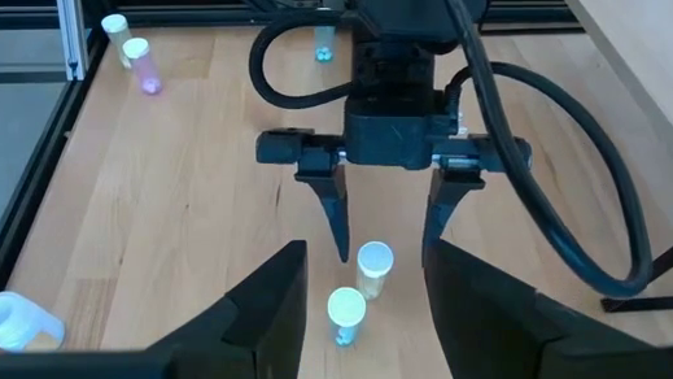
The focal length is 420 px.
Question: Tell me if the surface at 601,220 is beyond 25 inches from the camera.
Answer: No.

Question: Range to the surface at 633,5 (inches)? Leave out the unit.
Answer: 14.2

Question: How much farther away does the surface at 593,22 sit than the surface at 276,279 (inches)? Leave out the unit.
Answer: 10.6

